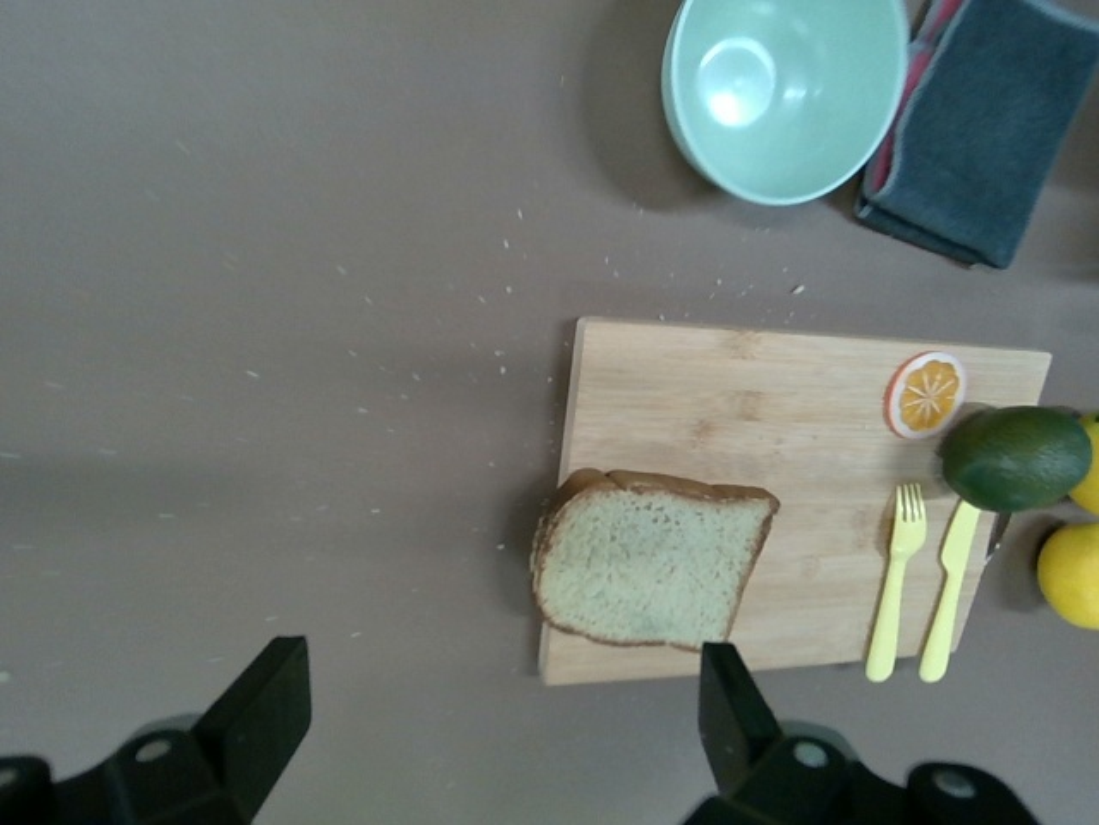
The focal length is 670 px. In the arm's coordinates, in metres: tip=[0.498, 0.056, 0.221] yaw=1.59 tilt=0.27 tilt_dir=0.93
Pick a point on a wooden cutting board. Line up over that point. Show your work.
Wooden cutting board: pixel (807, 403)
Where the gripper would land: (443, 412)
Offset right in the picture ≈ 0.222 m
Offset up in the picture ≈ -0.007 m
Picture right, in the arm's axes = (cos(yaw), sin(yaw)) = (cos(1.59), sin(1.59)) = (-0.019, 1.000)
Picture up, in the arm's axes = (-sin(yaw), cos(yaw)) = (-1.000, -0.019)
Move = offset right × picture right + offset up × picture up = 0.222 × (-0.019, 1.000) + (-0.007) × (-1.000, -0.019) = (0.003, 0.222) m
New position = tip + move = (0.498, 0.056) + (0.003, 0.222) = (0.501, 0.278) m
Length of the move = √(0.003² + 0.222²) = 0.222 m
Lined up to begin with (within 0.02 m)? 0.222 ≥ 0.02, so no
